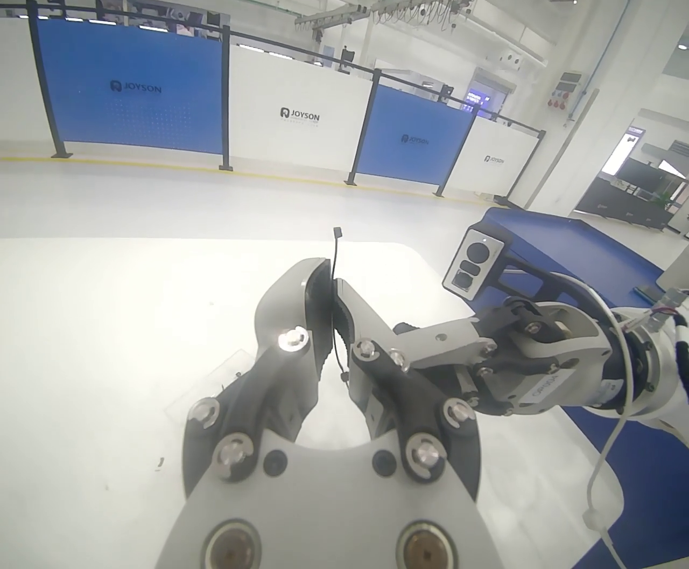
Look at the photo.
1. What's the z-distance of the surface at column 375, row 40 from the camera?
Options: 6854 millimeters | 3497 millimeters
3497 millimeters
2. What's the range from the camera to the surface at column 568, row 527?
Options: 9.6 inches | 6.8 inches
9.6 inches
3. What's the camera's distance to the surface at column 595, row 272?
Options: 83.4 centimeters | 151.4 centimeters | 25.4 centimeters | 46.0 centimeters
46.0 centimeters
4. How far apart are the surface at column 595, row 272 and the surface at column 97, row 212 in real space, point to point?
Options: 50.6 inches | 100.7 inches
100.7 inches
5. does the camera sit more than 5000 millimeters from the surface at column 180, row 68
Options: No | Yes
No
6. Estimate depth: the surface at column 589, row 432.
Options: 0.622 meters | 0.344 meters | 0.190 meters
0.344 meters
